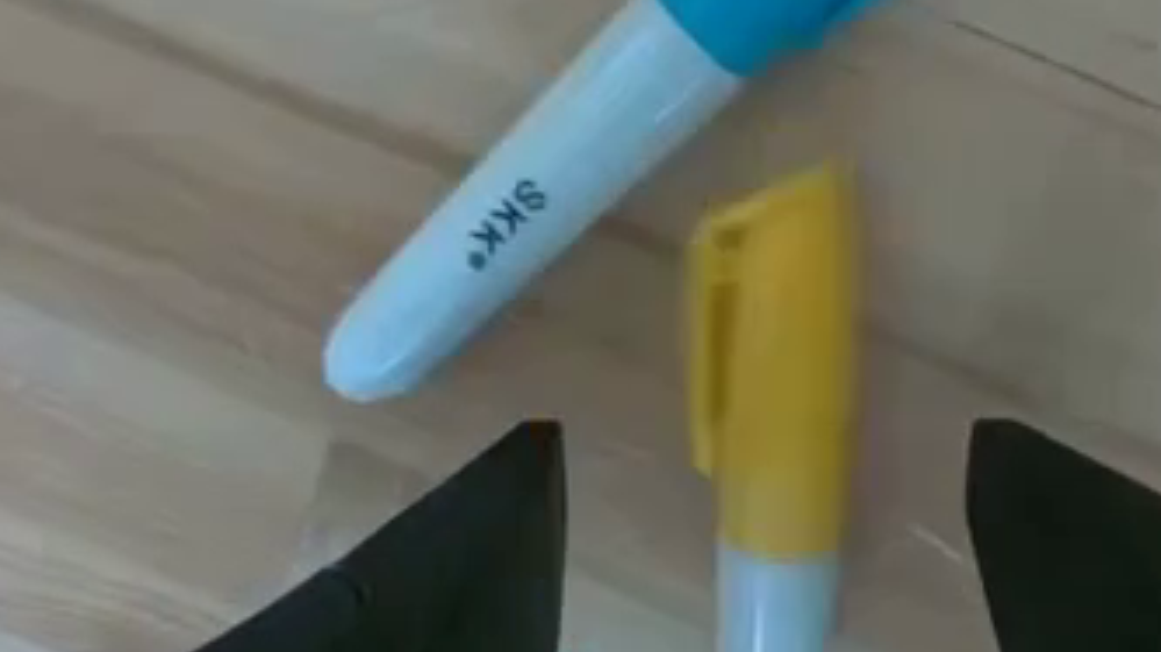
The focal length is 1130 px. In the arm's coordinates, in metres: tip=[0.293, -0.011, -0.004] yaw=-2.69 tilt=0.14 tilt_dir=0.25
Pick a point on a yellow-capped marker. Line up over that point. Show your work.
Yellow-capped marker: pixel (768, 451)
Going straight down, the gripper lands at: (768, 440)
Gap right in the picture ≈ 0.000 m
Gap up in the picture ≈ -0.001 m
Picture right, in the arm's axes = (cos(yaw), sin(yaw)) = (cos(-2.69), sin(-2.69)) = (-0.900, -0.436)
Picture up, in the arm's axes = (-sin(yaw), cos(yaw)) = (0.436, -0.900)
Move = gap right × picture right + gap up × picture up = 0.000 × (-0.900, -0.436) + (-0.001) × (0.436, -0.900) = (0.000, 0.001) m
Target = tip + move = (0.293, -0.011) + (0.000, 0.001) = (0.293, -0.010) m
Length of the move = √(0.000² + 0.001²) = 0.001 m
Already lined up (within 0.02 m)? 0.001 < 0.02, so yes
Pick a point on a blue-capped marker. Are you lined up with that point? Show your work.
Blue-capped marker: pixel (709, 19)
Going straight down, the gripper lands at: (768, 440)
Gap right in the picture ≈ -0.006 m
Gap up in the picture ≈ 0.042 m
Picture right, in the arm's axes = (cos(yaw), sin(yaw)) = (cos(-2.69), sin(-2.69)) = (-0.900, -0.436)
Picture up, in the arm's axes = (-sin(yaw), cos(yaw)) = (0.436, -0.900)
Move = gap right × picture right + gap up × picture up = -0.006 × (-0.900, -0.436) + 0.042 × (0.436, -0.900) = (0.024, -0.035) m
Target = tip + move = (0.293, -0.011) + (0.024, -0.035) = (0.317, -0.046) m
Length of the move = √(0.024² + (-0.035)²) = 0.042 m
Lined up (within 0.02 m)? 0.042 ≥ 0.02, so no
